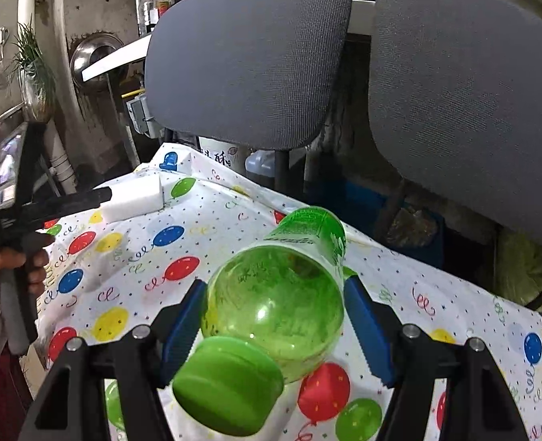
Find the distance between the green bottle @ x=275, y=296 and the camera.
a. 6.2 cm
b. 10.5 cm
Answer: b.
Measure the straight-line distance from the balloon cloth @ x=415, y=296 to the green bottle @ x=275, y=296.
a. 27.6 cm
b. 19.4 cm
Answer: b.
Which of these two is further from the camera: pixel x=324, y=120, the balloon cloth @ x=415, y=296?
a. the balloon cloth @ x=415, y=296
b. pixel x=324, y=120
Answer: b.
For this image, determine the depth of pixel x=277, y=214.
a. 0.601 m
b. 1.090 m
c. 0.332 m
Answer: c.
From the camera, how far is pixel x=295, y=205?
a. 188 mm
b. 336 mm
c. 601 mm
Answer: b.
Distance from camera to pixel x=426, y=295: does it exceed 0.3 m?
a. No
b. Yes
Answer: a.
